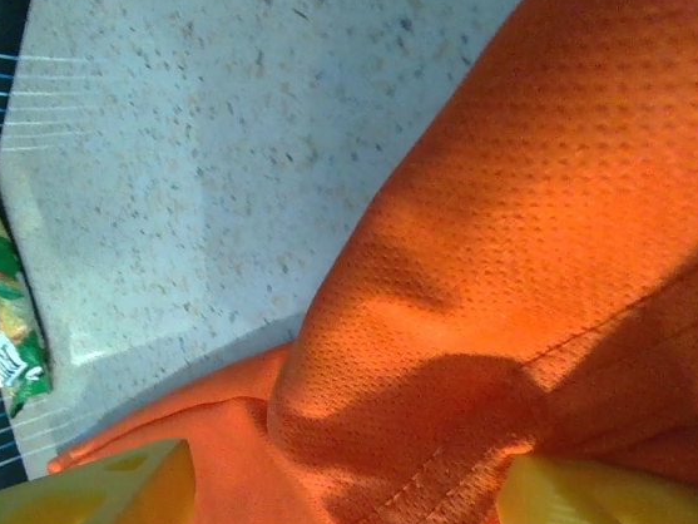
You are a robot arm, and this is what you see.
distance from camera to the spot at pixel <534, 439>? No need to be exact.
3 inches
The spot at pixel <52, 223>: how much farther than the spot at pixel <102, 132>? No need to be exact.
3 inches
Using depth, how far is the spot at pixel <52, 223> from the spot at pixel <411, 5>? No need to be exact.
10 inches
Does the spot at pixel <18, 317> or the spot at pixel <411, 5> sit farther from the camera?
the spot at pixel <18, 317>
distance from camera to the spot at pixel <495, 90>? No need to be exact.
3 inches
